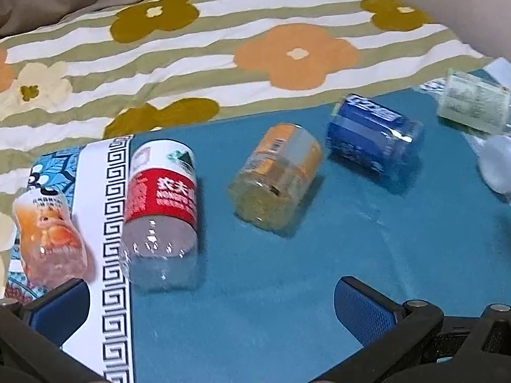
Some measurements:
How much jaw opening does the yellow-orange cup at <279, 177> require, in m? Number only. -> 0.059
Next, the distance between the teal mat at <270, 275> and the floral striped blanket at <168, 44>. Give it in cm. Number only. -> 76.5
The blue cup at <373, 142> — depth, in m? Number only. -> 0.320
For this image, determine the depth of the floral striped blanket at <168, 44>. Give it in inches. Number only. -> 35.7
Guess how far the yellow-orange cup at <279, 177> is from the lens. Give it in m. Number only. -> 0.297
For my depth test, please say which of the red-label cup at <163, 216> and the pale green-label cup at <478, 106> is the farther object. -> pale green-label cup
